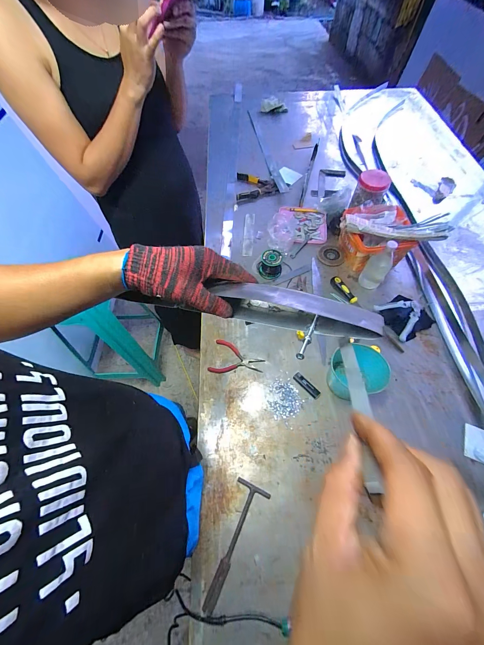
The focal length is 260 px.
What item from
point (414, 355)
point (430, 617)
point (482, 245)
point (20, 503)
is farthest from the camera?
point (482, 245)

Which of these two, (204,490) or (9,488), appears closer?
(9,488)

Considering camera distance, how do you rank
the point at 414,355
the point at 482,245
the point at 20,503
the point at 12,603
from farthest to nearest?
the point at 482,245, the point at 414,355, the point at 20,503, the point at 12,603

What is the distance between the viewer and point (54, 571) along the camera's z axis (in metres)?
0.188

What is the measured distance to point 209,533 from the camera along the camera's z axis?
56.4 centimetres

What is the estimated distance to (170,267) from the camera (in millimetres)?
307

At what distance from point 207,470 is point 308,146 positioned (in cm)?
147.1

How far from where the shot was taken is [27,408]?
23.0cm

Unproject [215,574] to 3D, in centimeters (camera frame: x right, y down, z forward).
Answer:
(-5.2, 50.7, 53.2)

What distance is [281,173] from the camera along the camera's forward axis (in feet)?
3.951

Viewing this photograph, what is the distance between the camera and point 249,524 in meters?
0.573

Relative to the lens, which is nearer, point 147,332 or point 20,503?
point 20,503

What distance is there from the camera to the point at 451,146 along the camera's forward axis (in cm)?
131.9

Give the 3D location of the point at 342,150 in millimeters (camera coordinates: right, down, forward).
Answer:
(497, -854, 1314)

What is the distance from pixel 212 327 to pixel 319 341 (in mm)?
323

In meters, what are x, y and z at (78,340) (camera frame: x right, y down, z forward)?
(-0.644, 0.069, 1.040)

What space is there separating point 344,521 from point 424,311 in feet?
2.783

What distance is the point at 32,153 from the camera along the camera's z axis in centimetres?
123.1

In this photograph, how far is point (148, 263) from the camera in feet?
0.990

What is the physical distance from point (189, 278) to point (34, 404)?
193mm

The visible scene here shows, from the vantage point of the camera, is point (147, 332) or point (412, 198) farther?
point (147, 332)

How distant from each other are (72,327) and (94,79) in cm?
76.3

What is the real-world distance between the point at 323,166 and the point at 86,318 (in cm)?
123.4
